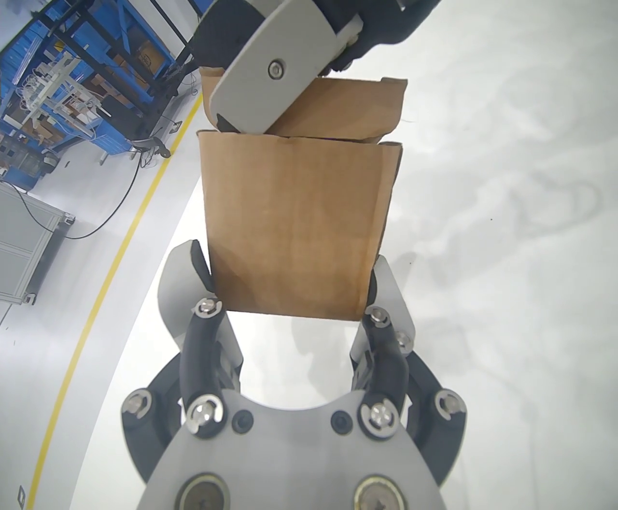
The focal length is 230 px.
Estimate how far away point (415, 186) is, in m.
0.221
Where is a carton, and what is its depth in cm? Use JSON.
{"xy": [294, 221], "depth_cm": 10.3}
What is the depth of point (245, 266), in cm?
11.3
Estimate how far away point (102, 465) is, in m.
0.234
